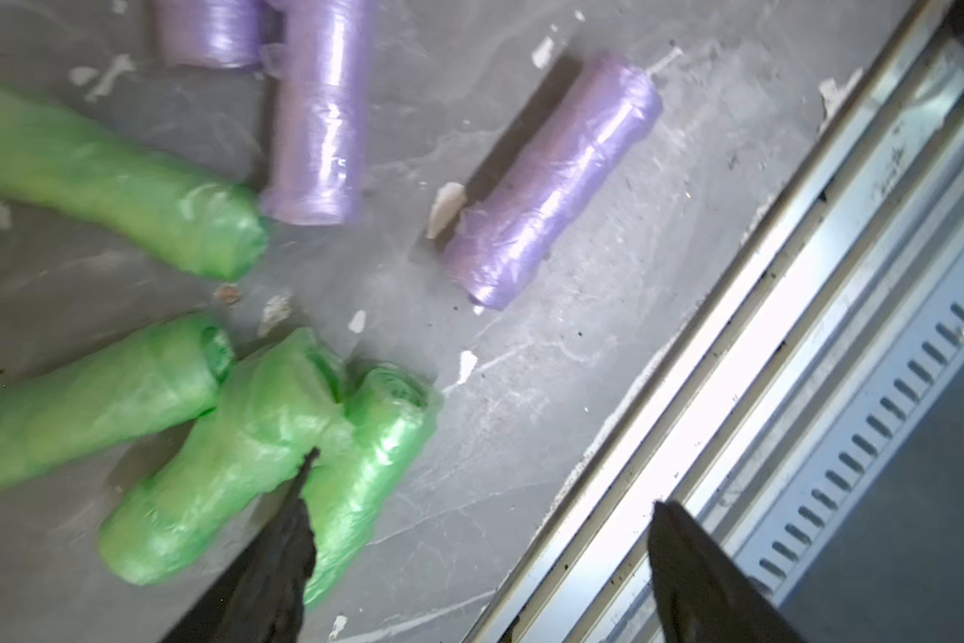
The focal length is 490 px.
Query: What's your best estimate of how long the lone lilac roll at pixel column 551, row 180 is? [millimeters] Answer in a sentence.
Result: The maximum extent of the lone lilac roll at pixel column 551, row 180 is roughly 104 millimeters.
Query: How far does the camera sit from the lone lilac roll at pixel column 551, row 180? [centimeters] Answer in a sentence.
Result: The z-distance from the camera to the lone lilac roll at pixel column 551, row 180 is 19.2 centimeters.
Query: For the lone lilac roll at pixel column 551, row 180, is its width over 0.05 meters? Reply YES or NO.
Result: NO.
